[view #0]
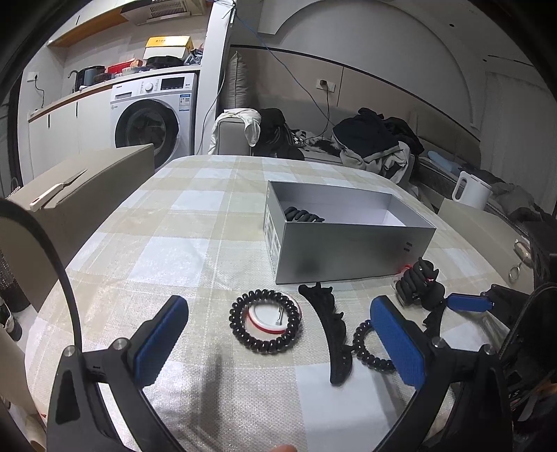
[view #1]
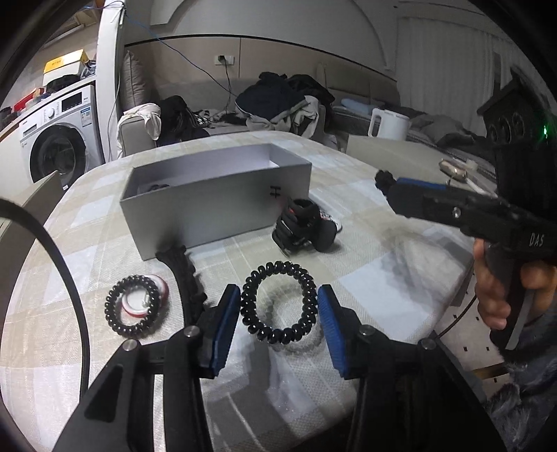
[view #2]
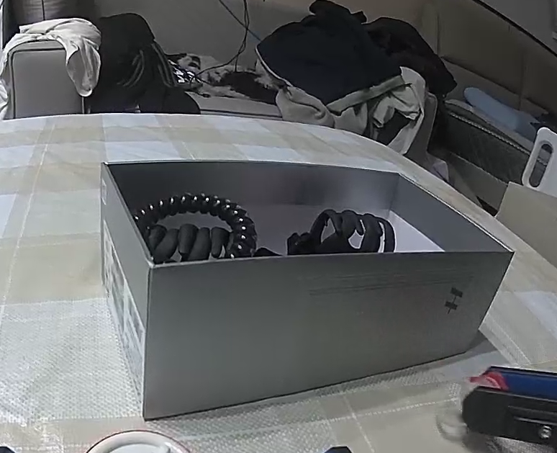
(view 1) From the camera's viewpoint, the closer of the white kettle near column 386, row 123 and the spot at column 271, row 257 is the spot at column 271, row 257.
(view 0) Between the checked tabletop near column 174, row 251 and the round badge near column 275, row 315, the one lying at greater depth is the checked tabletop.
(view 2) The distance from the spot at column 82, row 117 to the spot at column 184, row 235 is 17.9 in.
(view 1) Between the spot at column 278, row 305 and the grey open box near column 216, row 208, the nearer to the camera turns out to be the spot at column 278, row 305.
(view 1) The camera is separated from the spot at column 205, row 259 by 7.2 in.
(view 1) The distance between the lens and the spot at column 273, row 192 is 7.7 in.
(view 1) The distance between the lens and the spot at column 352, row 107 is 73.9 in.
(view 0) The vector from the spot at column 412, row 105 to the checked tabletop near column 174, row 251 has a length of 102.4 in.
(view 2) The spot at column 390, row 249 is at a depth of 9.6 in.
